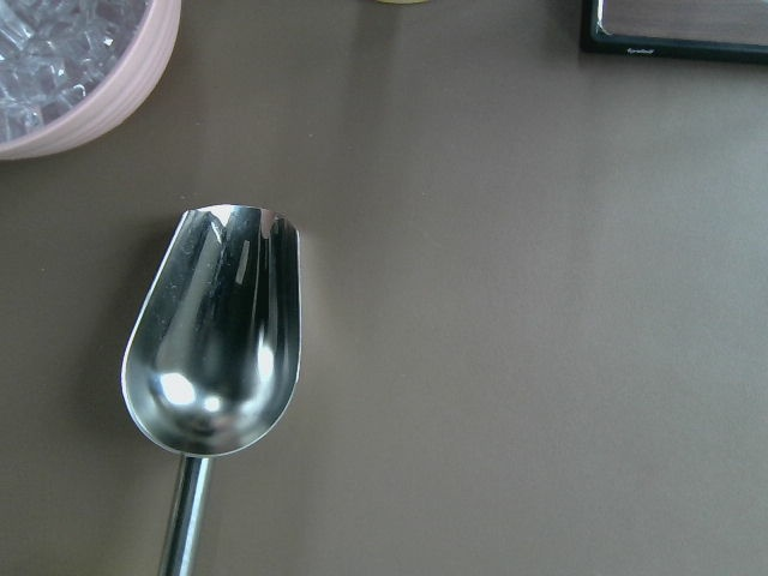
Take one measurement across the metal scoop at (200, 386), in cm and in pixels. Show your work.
Actual span ~ 9.3 cm
Opposite edges: (123, 357), (279, 417)
Span in the image = sqrt((279 - 123)**2 + (417 - 357)**2) = 167 px
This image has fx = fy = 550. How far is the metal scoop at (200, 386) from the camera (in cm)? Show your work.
Depth = focal length * actual span / span in the image = 550 * 9.3 / 167 = 30.6 cm
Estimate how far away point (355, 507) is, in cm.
34.5
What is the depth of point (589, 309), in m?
0.345
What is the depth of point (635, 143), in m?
0.346
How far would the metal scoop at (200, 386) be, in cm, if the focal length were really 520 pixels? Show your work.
Depth = focal length * actual span / span in the image = 520 * 9.3 / 167 = 29.0 cm
